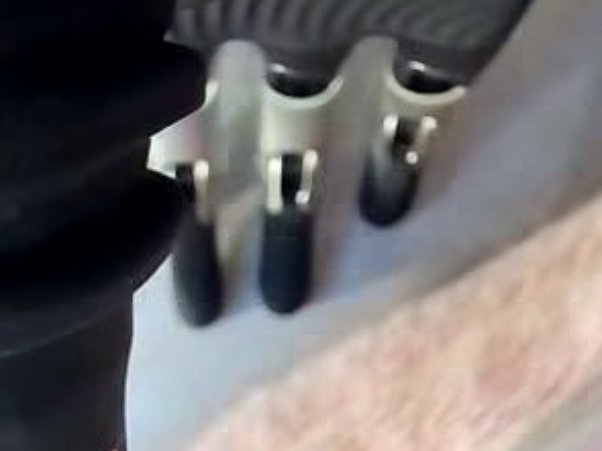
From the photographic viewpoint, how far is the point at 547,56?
0.180 meters

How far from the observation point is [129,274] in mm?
62

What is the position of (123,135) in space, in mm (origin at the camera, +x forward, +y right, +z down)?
(59, -17, -8)

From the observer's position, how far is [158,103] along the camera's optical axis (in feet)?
0.206

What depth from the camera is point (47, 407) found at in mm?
64

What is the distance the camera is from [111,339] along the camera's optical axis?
0.067 meters

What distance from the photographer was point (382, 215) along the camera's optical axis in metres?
0.184

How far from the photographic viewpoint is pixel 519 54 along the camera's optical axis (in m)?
0.180

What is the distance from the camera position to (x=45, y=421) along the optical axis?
0.065 meters

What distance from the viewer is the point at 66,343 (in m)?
0.061
